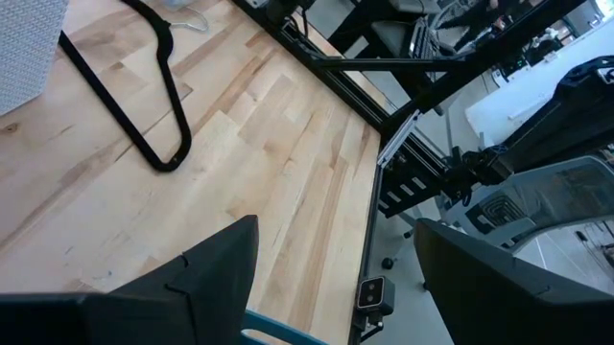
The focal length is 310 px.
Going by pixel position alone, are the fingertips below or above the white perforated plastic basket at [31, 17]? The fingertips appear below the white perforated plastic basket at [31, 17] in the photo.
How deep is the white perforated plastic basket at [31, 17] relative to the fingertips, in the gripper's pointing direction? The white perforated plastic basket at [31, 17]: 16.3 centimetres.
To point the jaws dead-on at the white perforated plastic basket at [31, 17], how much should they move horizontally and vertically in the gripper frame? It's 22.1 centimetres to the left and 8.9 centimetres up in the gripper's frame.
